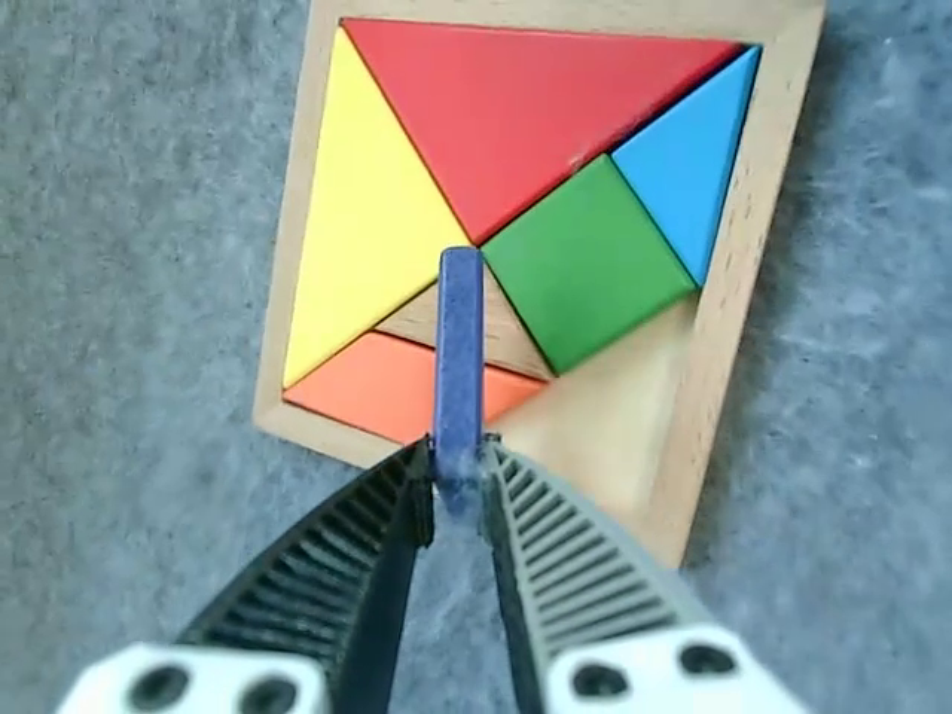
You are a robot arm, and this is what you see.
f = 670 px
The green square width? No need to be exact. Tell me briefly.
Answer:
35 mm, roughly.
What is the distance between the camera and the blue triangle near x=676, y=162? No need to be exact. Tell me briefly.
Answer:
About 139 mm from the camera.
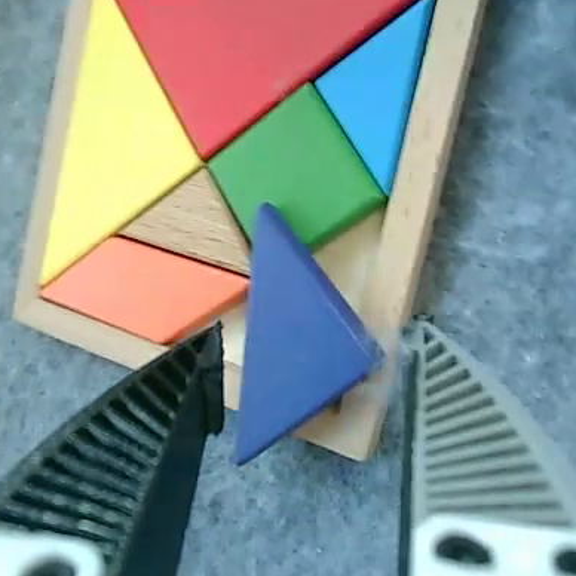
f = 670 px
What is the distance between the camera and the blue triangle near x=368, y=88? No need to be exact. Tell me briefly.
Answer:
About 161 mm from the camera.
